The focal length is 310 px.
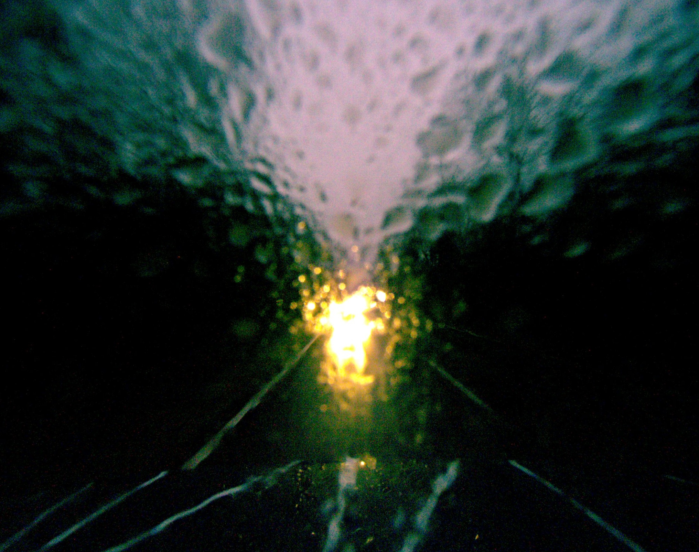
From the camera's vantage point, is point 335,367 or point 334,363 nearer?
point 335,367

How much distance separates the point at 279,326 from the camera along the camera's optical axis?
2094 centimetres

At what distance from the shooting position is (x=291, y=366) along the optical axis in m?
7.91

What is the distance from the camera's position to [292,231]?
55.1 meters

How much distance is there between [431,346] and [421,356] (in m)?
1.98

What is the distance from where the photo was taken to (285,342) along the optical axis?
1311 centimetres

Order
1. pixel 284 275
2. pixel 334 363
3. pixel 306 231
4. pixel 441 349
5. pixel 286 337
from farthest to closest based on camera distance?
pixel 306 231, pixel 284 275, pixel 286 337, pixel 441 349, pixel 334 363

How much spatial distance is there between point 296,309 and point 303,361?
3743 centimetres

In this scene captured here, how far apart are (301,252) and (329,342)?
165 feet

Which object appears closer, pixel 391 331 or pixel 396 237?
pixel 391 331

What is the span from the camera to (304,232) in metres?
62.8

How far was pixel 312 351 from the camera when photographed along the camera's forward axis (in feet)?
32.5

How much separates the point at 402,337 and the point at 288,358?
17.1 ft

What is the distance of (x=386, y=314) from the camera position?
31.2m

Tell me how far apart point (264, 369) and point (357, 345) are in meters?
3.81

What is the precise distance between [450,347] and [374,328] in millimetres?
6786

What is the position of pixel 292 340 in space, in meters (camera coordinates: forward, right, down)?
(13.81, -2.56, 2.86)

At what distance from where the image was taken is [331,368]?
24.4ft

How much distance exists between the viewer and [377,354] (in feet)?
29.6

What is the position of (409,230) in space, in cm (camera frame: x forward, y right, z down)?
(6436, 1225, -917)

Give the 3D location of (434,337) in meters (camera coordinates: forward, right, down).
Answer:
(12.95, 3.57, 2.56)

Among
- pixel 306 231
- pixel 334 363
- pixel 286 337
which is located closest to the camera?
pixel 334 363

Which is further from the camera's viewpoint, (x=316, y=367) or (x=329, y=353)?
(x=329, y=353)
